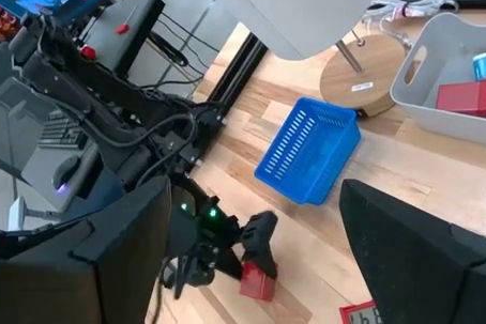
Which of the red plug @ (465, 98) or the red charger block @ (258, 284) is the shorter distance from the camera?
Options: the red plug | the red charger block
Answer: the red plug
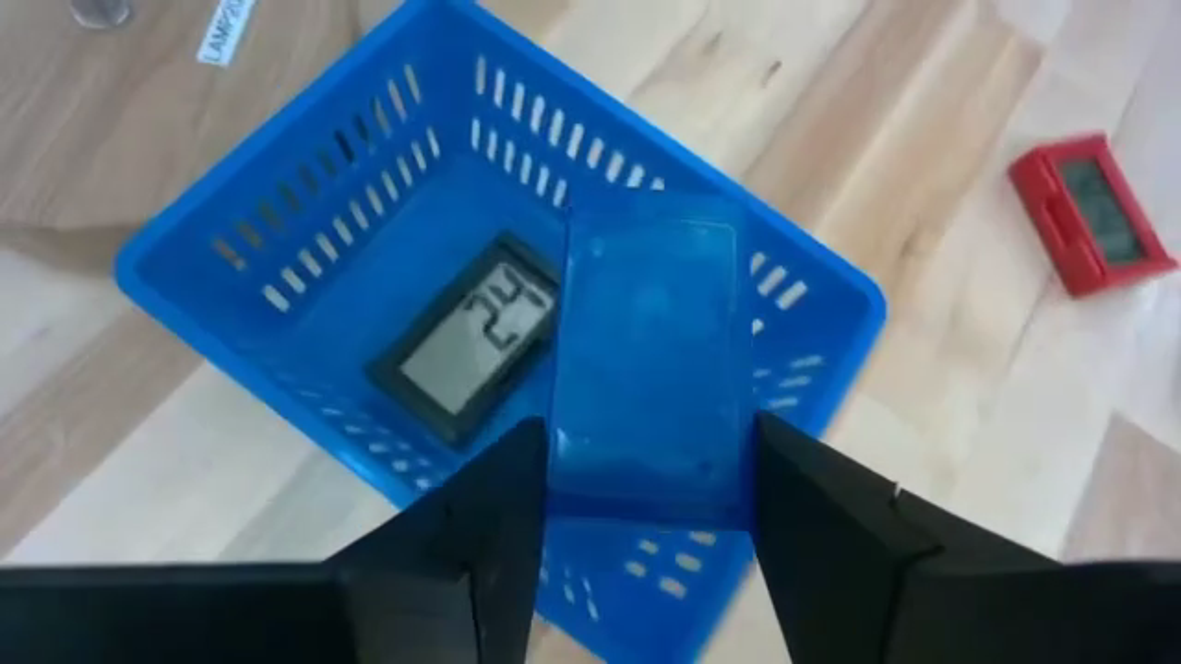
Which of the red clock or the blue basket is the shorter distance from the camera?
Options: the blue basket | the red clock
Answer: the blue basket
